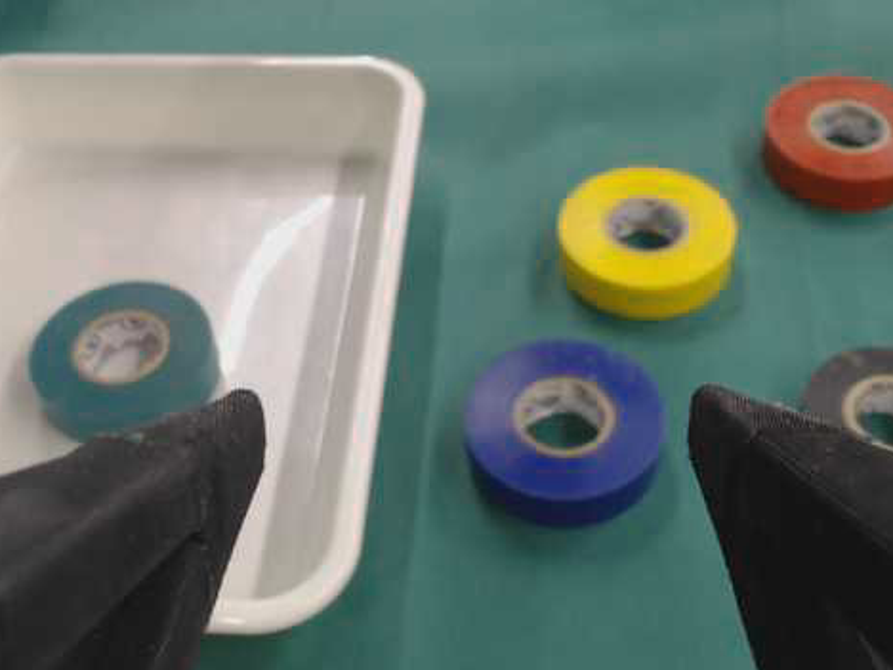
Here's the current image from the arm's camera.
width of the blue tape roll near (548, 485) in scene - 7.2 cm.
